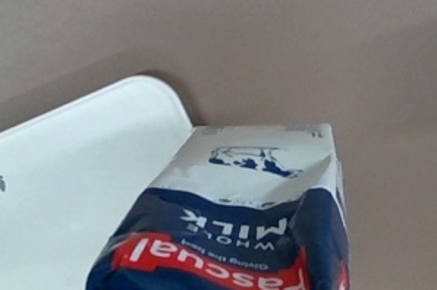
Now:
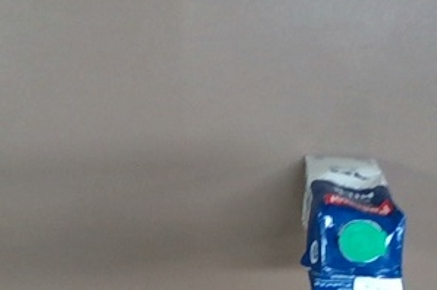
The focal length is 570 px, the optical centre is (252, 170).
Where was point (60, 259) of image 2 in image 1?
[388, 251]
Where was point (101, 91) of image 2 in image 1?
[403, 28]
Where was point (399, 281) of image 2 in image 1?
out of view
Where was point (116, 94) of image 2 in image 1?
[424, 26]
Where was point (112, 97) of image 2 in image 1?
[419, 32]
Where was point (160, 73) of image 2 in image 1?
out of view
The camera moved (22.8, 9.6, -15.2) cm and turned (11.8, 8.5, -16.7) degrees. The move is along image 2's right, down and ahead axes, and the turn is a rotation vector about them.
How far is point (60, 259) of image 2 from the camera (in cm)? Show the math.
Same point in image 1: (388, 251)
Lens distortion: small
With the camera's turn undone = (388, 251) rotated by (-11.8, -8.5, 16.7) degrees = (260, 397)
Parallax in x = 260 - 60 = 200 px
Pixels from centre = 260 - 252 = 8 px
Depth = (focal length × move right - pixels from centre × move ahead) / parallax = (570 × 22.8 - 8 × (-15.2)) / 200 = (12996 - (-121.6)) / 200 = 13117.6 / 200 = 65.6 cm
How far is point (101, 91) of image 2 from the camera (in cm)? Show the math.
Same point in image 1: (403, 28)
Lens distortion: small
With the camera's turn undone = (403, 28) rotated by (-11.8, -8.5, 16.7) degrees = (330, 184)
Parallax in x = 330 - 101 = 229 px
Pixels from centre = 330 - 252 = 78 px
Depth = (focal length × move right - pixels from centre × move ahead) / parallax = (570 × 22.8 - 78 × (-15.2)) / 229 = (12996 - (-1185.6)) / 229 = 14181.6 / 229 = 61.9 cm
